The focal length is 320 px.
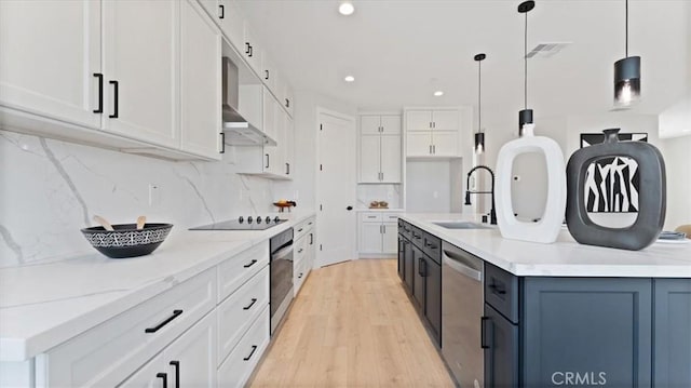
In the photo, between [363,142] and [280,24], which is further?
[363,142]

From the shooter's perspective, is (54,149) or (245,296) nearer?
(54,149)

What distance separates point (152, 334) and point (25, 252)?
2.02 feet

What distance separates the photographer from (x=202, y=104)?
1.80 metres

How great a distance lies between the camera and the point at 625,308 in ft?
3.55

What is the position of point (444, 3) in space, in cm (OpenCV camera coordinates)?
(82, -157, 261)

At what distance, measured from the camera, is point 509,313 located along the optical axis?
3.78 ft

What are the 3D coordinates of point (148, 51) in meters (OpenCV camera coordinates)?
(-0.82, -0.59, 1.32)

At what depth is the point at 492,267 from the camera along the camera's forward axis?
1307mm

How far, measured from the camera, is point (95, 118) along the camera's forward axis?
3.42ft

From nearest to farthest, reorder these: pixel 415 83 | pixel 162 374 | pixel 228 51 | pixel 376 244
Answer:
pixel 162 374
pixel 228 51
pixel 415 83
pixel 376 244

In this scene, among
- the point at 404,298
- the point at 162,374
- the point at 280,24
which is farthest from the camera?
the point at 404,298

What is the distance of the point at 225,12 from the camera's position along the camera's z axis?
2092 millimetres

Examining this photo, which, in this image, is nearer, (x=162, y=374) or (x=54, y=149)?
(x=162, y=374)

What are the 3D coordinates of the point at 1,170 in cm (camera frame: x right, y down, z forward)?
(-112, -8, 103)

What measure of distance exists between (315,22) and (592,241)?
2704 mm

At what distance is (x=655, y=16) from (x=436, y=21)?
193cm

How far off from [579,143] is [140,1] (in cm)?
746

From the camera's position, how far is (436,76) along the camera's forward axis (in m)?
4.24

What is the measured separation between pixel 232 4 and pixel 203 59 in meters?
0.73

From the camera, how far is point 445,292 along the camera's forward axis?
6.56ft

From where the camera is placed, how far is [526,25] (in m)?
2.94

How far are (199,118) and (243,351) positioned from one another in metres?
1.31
